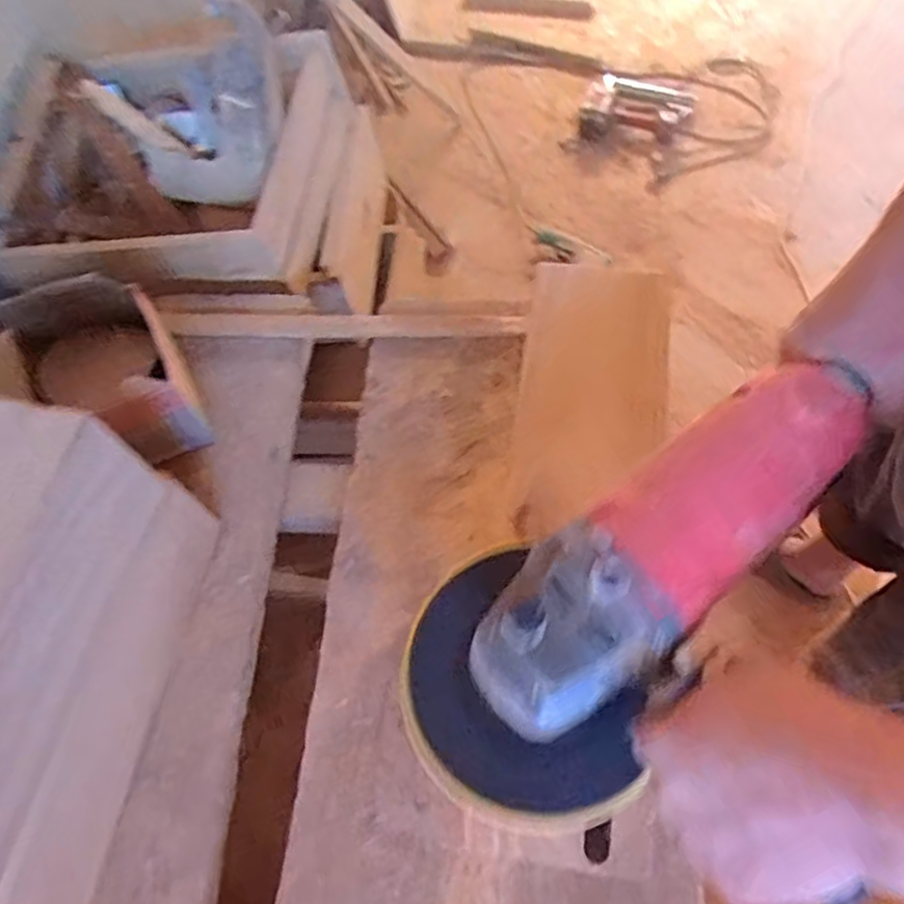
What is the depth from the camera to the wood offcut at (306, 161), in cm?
84.8
